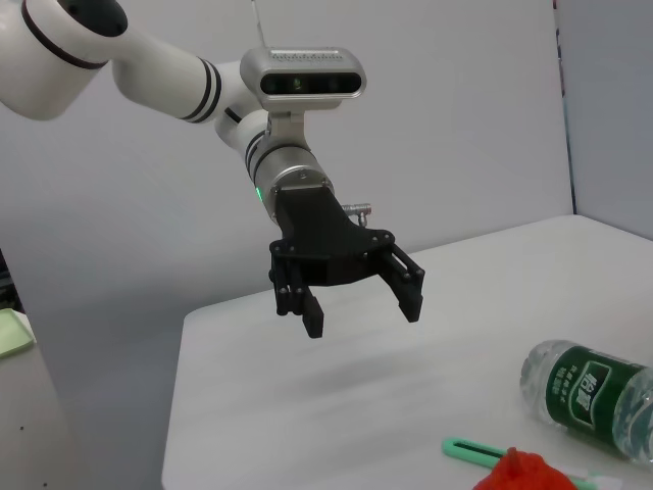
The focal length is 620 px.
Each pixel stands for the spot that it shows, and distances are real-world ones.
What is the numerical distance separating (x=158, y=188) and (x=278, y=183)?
0.388 meters

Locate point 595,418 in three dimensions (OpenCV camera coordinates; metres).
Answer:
(0.174, 0.114, 0.414)

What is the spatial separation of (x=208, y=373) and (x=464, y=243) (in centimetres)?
43.0

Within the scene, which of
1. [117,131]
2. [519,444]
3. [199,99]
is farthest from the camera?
[117,131]

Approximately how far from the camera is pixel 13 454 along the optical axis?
1560mm

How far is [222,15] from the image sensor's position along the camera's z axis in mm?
793

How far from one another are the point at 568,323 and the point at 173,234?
525 millimetres

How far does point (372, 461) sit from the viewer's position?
1.554 feet

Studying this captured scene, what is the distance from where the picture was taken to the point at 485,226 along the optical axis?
3.060 feet

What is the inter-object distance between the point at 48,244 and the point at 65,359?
17.2 centimetres

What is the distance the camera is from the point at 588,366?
1.413ft

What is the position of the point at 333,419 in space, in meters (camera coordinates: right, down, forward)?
(0.000, 0.150, 0.539)

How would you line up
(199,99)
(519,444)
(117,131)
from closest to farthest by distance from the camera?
(519,444) < (199,99) < (117,131)

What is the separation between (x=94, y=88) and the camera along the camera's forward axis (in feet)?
2.593

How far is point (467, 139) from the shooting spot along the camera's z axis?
2.919ft

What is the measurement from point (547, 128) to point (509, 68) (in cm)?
10.4

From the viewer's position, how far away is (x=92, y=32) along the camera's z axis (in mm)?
451

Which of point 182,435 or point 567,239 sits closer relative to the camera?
point 182,435

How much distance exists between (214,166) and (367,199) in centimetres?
22.2

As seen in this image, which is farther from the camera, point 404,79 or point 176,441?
point 404,79

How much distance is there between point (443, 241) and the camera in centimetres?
93.1

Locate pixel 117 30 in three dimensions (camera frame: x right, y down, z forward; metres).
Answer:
(-0.161, -0.162, 0.467)
